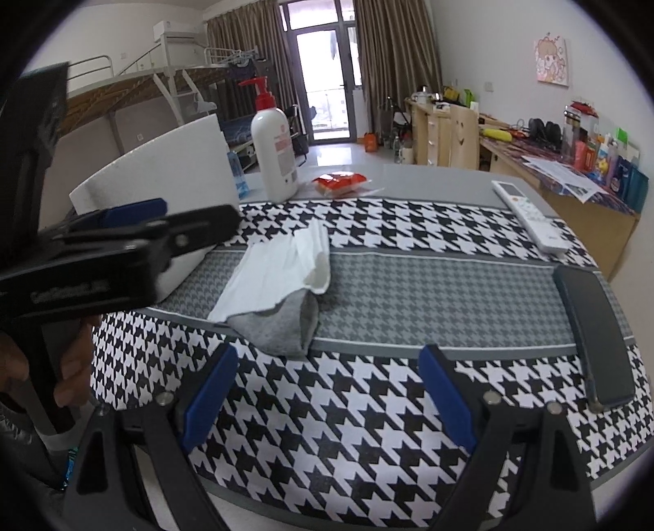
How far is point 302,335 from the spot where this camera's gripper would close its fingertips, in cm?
5.5

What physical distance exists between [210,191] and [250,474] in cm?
28.9

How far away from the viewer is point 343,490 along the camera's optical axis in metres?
0.103

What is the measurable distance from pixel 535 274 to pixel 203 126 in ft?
1.318

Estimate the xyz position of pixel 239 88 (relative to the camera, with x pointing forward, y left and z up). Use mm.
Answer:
(2876, 1372, 2953)

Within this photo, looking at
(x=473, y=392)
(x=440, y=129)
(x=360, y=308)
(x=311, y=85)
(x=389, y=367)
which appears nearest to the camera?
(x=473, y=392)

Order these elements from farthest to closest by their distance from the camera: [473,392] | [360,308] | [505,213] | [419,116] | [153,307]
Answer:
[419,116] → [505,213] → [153,307] → [360,308] → [473,392]

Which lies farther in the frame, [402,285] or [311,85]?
[311,85]

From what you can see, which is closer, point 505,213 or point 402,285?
point 402,285

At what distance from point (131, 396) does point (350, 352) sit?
20.0cm

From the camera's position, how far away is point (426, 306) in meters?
0.195

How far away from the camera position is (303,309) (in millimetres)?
183

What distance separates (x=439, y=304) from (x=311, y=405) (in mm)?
128

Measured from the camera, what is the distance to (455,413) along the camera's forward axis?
2.82 inches

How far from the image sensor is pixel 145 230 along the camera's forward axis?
7.2 cm

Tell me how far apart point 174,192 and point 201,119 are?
9.2 centimetres

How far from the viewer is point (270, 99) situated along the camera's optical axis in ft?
0.917

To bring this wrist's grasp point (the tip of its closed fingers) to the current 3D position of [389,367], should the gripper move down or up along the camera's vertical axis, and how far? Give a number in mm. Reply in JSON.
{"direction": "down", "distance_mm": 25}

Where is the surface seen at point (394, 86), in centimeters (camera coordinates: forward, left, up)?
(265.4, -92.4, 268.2)

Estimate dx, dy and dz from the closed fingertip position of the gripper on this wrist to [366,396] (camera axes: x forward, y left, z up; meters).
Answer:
(0.019, -0.024, -0.040)

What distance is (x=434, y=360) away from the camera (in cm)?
9.7

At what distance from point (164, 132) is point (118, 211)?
3.334 m

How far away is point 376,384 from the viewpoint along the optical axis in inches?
6.01

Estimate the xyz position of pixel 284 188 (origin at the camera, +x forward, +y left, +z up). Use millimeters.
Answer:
(358, 66, 136)

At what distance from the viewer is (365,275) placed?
0.229m

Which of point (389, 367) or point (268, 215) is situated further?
point (268, 215)

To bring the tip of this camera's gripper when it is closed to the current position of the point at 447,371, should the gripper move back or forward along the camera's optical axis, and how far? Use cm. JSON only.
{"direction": "back", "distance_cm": 4.2}
